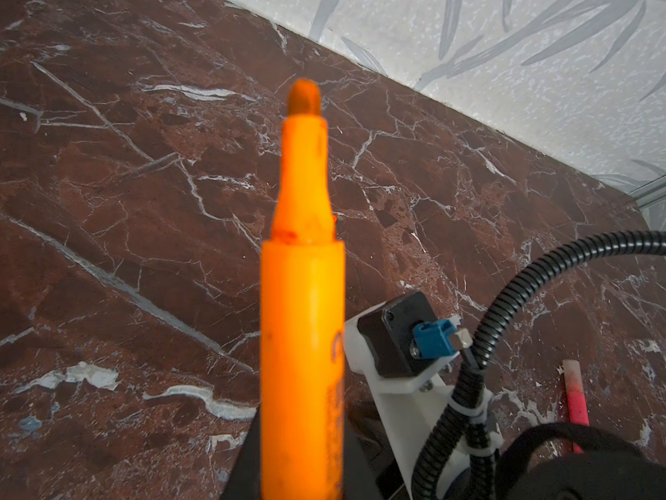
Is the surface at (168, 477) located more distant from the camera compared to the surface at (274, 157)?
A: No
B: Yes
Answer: A
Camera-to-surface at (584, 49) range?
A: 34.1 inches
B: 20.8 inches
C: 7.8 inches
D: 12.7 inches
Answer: B
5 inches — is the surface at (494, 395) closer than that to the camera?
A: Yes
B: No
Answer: B
